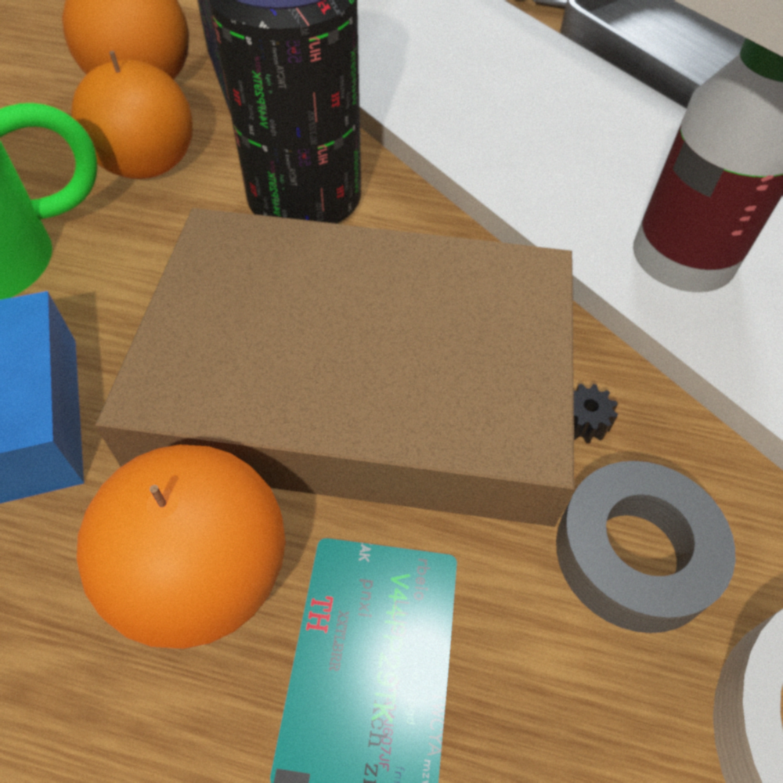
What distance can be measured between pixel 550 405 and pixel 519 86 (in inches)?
9.68

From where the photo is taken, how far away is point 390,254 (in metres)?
0.32

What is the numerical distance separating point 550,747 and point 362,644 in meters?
0.07

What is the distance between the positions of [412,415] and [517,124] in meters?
0.22

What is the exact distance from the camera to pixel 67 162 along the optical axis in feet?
1.32

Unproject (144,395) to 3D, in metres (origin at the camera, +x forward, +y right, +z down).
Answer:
(0.271, -0.094, 0.002)

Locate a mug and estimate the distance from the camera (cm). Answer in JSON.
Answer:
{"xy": [25, 214], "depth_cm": 33.2}

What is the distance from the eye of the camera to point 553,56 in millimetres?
447

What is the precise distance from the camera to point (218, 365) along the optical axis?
279mm

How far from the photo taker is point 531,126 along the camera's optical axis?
405 millimetres

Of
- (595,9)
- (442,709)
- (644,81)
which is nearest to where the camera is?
(442,709)

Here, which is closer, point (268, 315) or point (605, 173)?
point (268, 315)

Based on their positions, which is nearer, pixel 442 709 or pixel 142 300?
pixel 442 709

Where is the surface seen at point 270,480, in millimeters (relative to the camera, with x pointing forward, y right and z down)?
(281, -48, 35)

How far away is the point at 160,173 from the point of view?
382 millimetres

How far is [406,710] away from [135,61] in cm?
33.6

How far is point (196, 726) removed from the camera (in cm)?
23.7

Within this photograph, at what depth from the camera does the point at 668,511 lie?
0.27 meters
